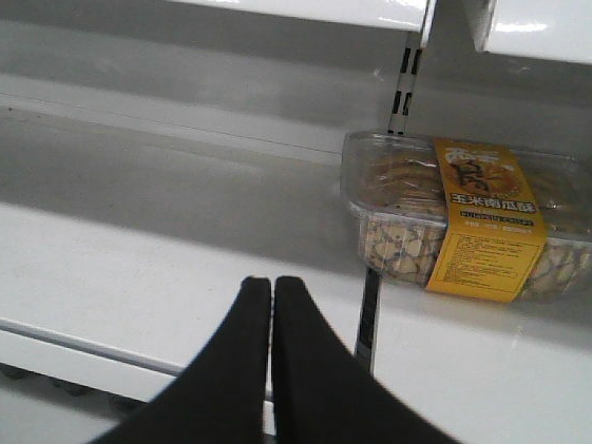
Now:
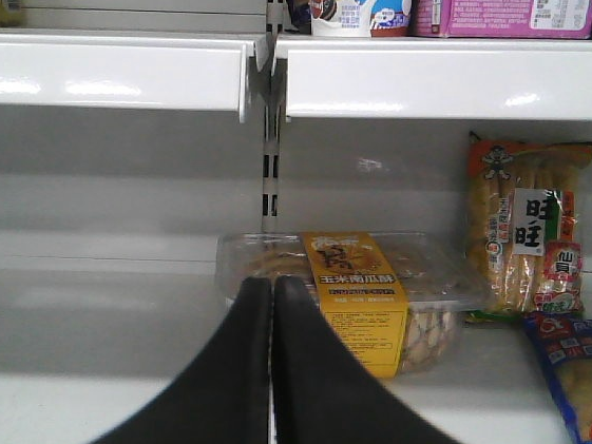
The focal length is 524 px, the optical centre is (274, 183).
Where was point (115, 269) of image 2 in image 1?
[238, 146]
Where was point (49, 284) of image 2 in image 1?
[178, 152]
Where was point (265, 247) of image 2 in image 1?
[393, 151]
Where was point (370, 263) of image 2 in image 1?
[510, 186]
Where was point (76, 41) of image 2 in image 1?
out of view
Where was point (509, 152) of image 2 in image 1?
out of view
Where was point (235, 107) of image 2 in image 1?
[418, 26]
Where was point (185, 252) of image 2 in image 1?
[306, 140]
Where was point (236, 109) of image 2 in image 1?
[419, 29]
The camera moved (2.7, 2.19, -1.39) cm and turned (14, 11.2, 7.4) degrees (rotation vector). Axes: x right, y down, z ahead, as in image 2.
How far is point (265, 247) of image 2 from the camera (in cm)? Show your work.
Same point in image 1: (393, 151)
Lens distortion: small
With the camera's turn undone = (393, 151) rotated by (-14, -11.2, -7.4) degrees = (292, 271)
Shift in x = 292 - 265 = 27 px
Pixels from centre = 292 - 274 = 18 px
Depth = (focal length * move right - pixels from centre * move ahead) / shift = (524 * 2.7 - 18 * (-1.39)) / 27 = (1414.8 - (-25.02)) / 27 = 1439.82 / 27 = 53.3 cm
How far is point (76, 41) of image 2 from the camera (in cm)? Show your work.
Same point in image 1: out of view, so can't triangulate
Estimated depth: about 24.1 cm
